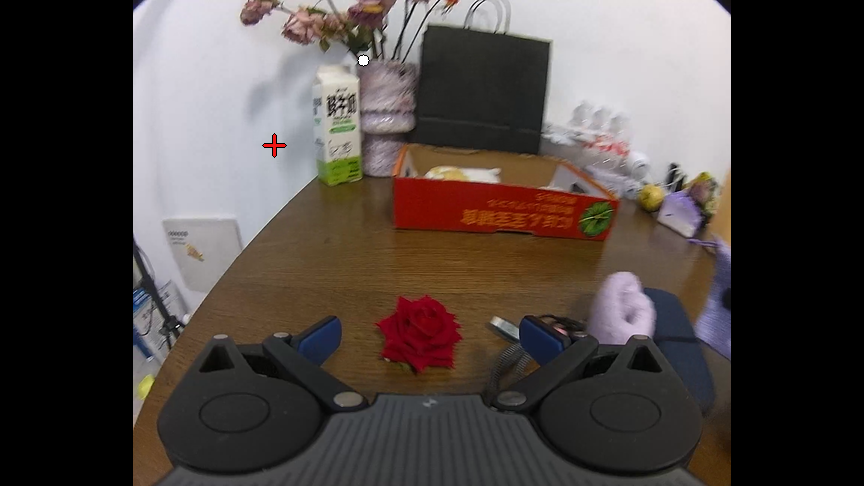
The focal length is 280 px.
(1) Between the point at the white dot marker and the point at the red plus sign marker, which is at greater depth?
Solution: The point at the red plus sign marker is further.
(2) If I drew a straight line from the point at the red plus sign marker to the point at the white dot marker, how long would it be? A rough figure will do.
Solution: That's roughly 338 mm.
